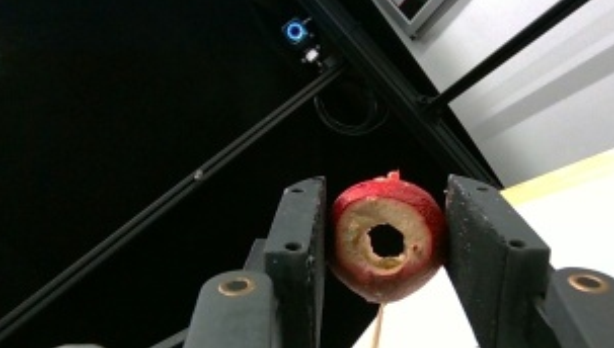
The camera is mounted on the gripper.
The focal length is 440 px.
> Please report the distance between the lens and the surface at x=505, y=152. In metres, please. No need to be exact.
1.68 metres.
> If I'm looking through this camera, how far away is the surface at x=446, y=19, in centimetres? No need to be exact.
159 centimetres.
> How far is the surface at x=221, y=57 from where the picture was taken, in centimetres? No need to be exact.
145 centimetres.
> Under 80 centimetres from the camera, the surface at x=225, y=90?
No.
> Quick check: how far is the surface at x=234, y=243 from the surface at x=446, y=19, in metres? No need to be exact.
1.09 metres.
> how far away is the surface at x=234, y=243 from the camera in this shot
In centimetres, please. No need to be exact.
133 centimetres.
